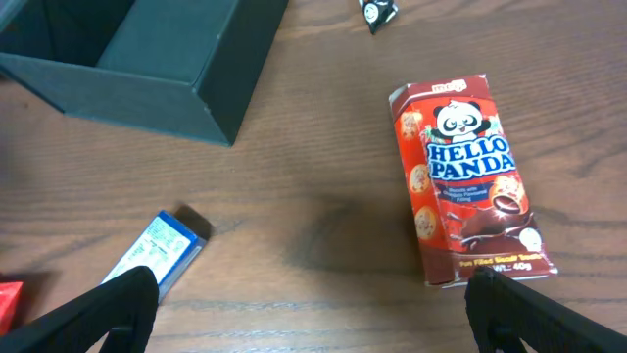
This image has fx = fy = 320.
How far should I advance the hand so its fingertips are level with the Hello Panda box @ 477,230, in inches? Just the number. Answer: 3.5
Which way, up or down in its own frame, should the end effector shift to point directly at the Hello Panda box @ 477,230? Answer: down
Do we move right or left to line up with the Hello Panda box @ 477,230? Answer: right
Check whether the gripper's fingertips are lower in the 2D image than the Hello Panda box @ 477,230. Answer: yes
